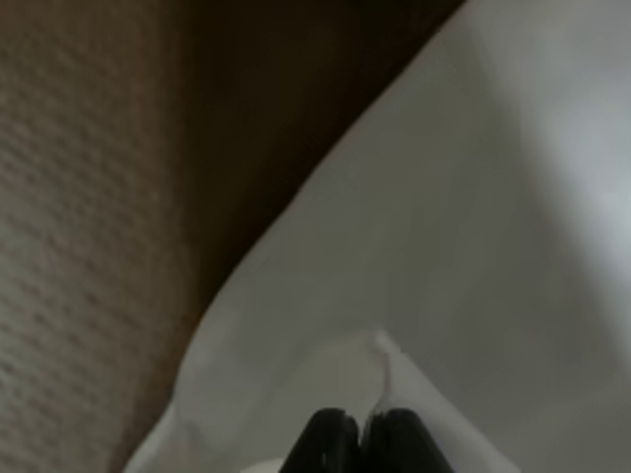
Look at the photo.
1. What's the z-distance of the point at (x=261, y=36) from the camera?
16cm.
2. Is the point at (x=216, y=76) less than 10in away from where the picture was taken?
Yes.
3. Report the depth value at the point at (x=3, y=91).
Maybe 15cm.
